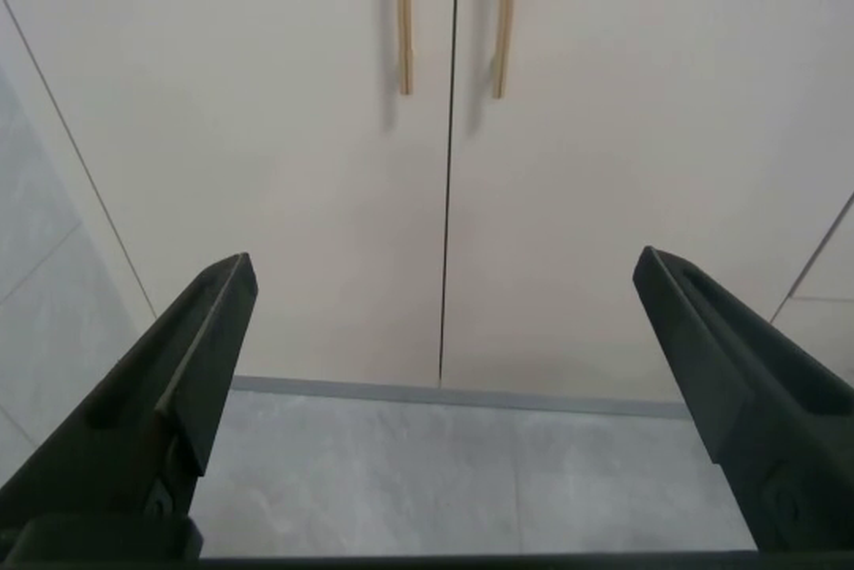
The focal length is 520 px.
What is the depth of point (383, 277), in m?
0.580
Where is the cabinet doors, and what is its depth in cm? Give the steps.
Location: (615, 189)
Edges: (453, 200), (845, 200)
Apparent span = 845 - 453 = 392 px
Actual span ~ 36.4 cm
Distance = focal length * actual span / apparent span = 520 * 36.4 / 392 = 48.3 cm
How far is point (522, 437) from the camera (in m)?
0.771
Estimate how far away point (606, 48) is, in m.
0.397
